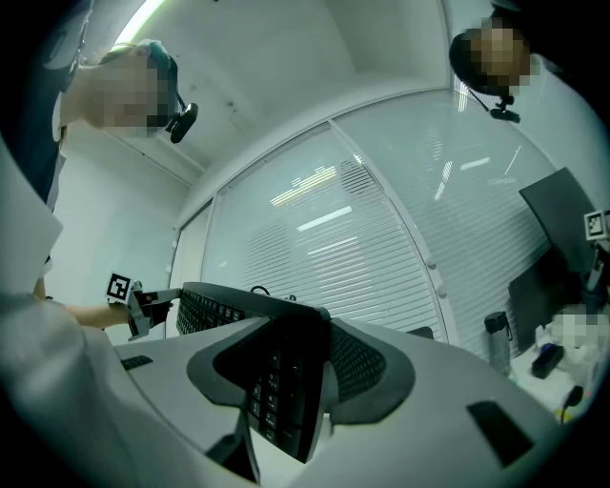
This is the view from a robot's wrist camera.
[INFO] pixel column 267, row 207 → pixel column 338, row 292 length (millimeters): 643
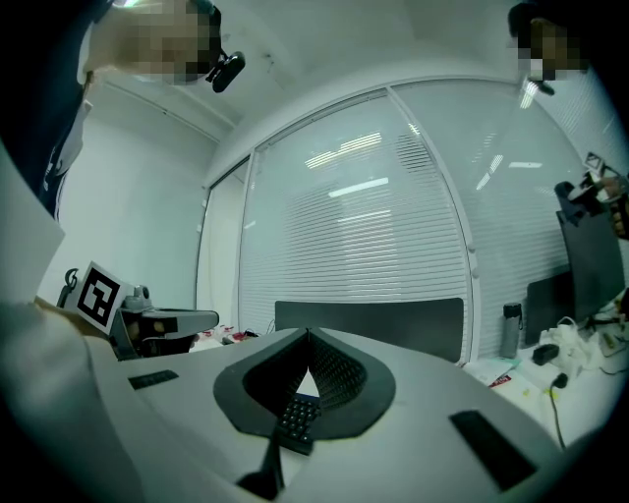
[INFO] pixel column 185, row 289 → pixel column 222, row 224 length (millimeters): 812
